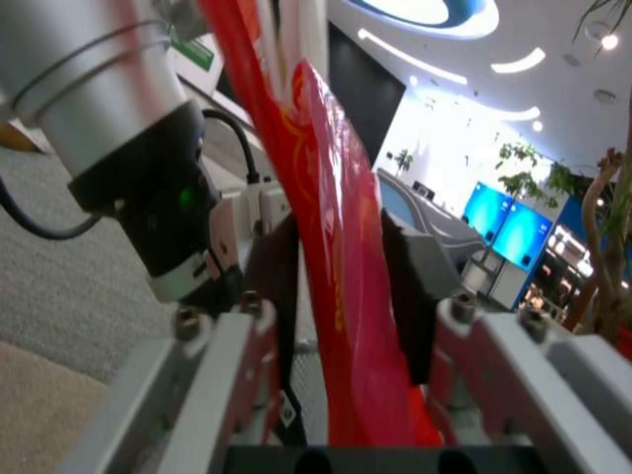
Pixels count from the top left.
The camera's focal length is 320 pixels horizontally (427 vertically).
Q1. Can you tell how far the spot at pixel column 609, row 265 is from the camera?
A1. 131.1cm

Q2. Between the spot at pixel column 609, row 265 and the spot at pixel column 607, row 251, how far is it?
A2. 4.9cm

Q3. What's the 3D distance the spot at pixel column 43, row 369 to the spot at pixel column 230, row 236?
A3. 62.3cm

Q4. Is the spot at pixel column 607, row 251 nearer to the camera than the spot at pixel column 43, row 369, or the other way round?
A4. the spot at pixel column 43, row 369

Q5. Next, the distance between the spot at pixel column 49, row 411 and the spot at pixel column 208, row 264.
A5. 56.2cm

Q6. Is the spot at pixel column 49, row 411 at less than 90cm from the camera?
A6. yes

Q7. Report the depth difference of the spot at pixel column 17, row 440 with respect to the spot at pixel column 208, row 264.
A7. 31.1cm

